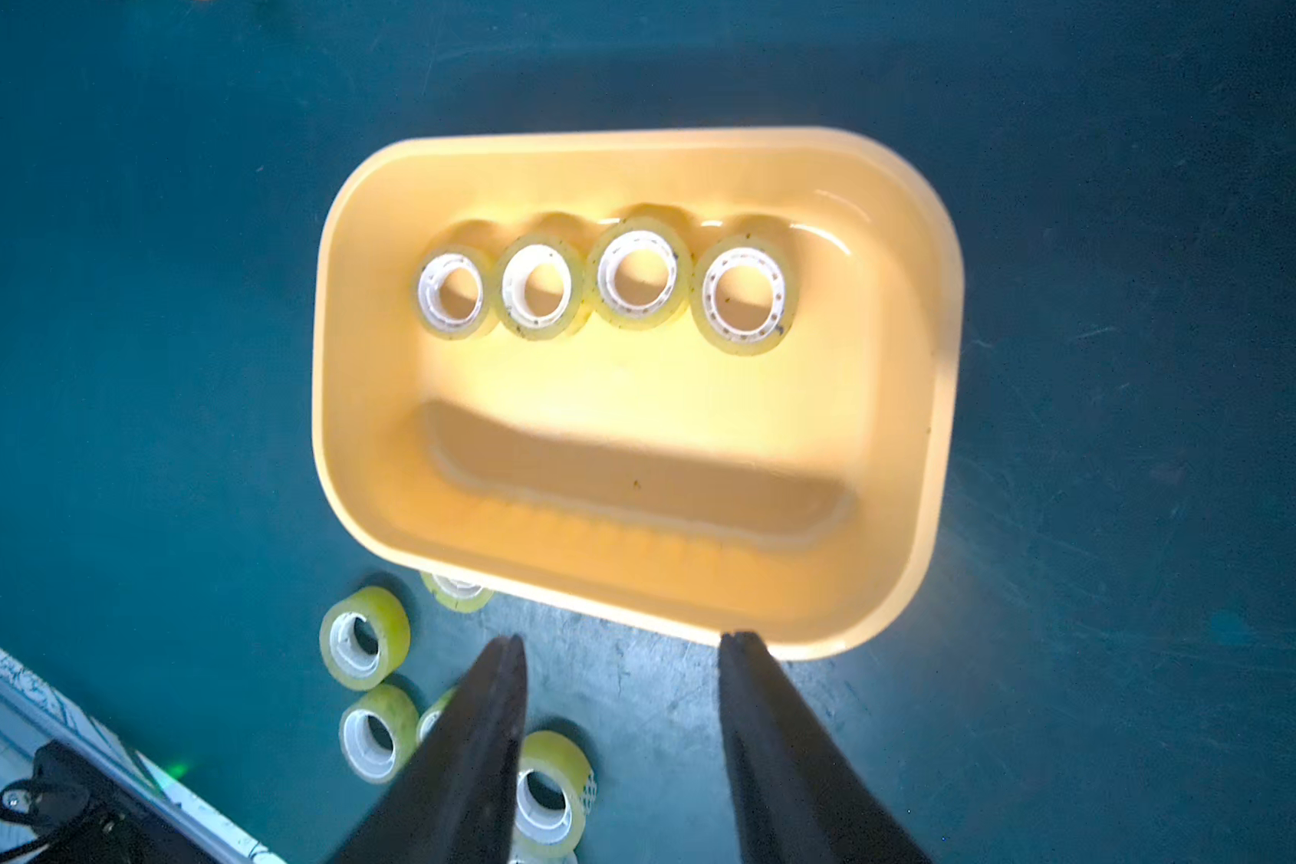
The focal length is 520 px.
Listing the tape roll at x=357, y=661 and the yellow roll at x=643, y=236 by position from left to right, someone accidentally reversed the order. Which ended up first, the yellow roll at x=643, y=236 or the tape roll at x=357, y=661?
The yellow roll
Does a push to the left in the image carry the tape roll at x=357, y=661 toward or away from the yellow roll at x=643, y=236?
Away from
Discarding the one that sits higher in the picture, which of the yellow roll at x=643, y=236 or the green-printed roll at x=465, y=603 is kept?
The green-printed roll
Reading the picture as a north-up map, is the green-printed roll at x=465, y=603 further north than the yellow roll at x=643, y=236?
No
